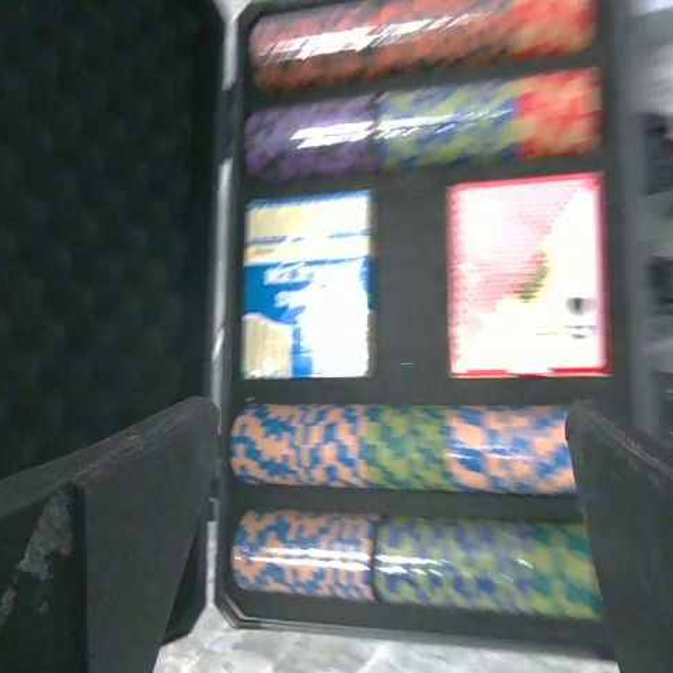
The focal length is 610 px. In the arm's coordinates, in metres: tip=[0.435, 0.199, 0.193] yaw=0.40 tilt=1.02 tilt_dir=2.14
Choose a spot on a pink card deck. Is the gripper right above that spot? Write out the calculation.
Pink card deck: at (527, 275)
Where the gripper would land: (472, 411)
Error right in the image ≈ 0.026 m
Error up in the image ≈ 0.061 m
Image right, in the arm's axes = (cos(yaw), sin(yaw)) = (cos(0.40), sin(0.40)) = (0.921, 0.389)
Image up, in the arm's axes = (-sin(yaw), cos(yaw)) = (-0.389, 0.921)
Move = error right × image right + error up × image up = 0.026 × (0.921, 0.389) + 0.061 × (-0.389, 0.921) = (0.000, 0.066) m
New position = tip + move = (0.435, 0.199) + (0.000, 0.066) = (0.435, 0.265) m
Length of the move = √(0.000² + 0.066²) = 0.066 m
Lined up (within 0.02 m)? 0.066 ≥ 0.02, so no
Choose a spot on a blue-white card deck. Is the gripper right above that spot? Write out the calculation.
Blue-white card deck: at (307, 289)
Where the gripper would land: (472, 411)
Error right in the image ≈ -0.081 m
Error up in the image ≈ 0.059 m
Image right, in the arm's axes = (cos(yaw), sin(yaw)) = (cos(0.40), sin(0.40)) = (0.921, 0.389)
Image up, in the arm's axes = (-sin(yaw), cos(yaw)) = (-0.389, 0.921)
Move = error right × image right + error up × image up = -0.081 × (0.921, 0.389) + 0.059 × (-0.389, 0.921) = (-0.098, 0.023) m
New position = tip + move = (0.435, 0.199) + (-0.098, 0.023) = (0.337, 0.222) m
Length of the move = √((-0.098)² + 0.023²) = 0.101 m
Lined up (within 0.02 m)? 0.101 ≥ 0.02, so no
